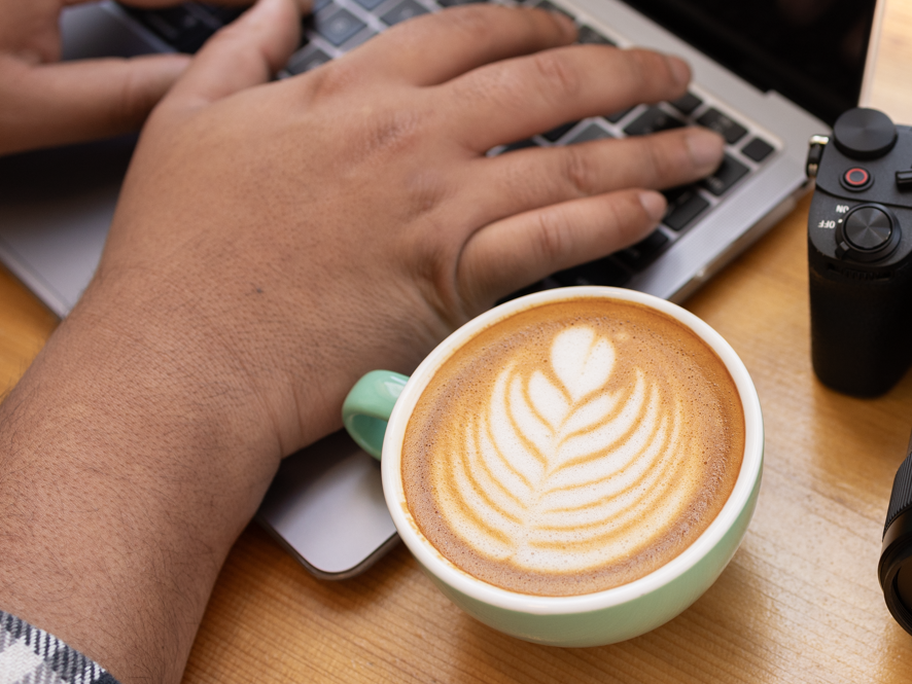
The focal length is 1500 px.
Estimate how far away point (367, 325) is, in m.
0.417
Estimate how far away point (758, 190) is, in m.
0.461
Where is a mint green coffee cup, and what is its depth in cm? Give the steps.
Position in the image: (595, 608)
Edges: (342, 417), (728, 562)
Apparent span = √((728 - 342)² + (562 - 417)²) = 412 px
Physical span ≈ 9.5 cm
Depth = focal length · physical span / apparent span = 1500 · 9.5 / 412 = 34.6 cm
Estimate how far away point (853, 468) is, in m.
0.411
